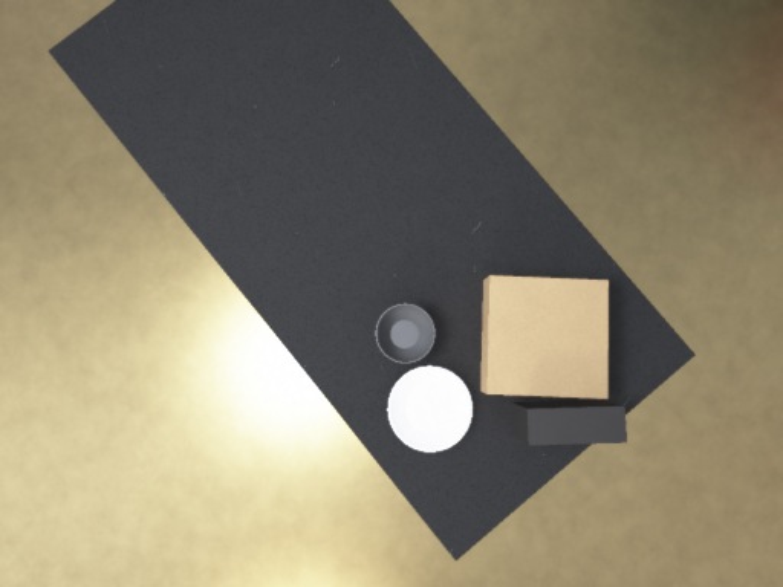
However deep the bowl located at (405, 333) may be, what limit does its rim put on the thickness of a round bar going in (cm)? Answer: 9.5cm
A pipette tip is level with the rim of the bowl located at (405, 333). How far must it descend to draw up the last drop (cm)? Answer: 5.0cm
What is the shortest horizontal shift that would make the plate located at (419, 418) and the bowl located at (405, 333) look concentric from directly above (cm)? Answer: 13.4cm
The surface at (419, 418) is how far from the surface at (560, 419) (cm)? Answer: 23.9cm
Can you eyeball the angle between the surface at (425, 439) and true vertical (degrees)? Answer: 61 degrees
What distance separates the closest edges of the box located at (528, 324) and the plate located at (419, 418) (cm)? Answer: 2.2cm
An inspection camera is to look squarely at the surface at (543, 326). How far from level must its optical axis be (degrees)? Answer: 90 degrees
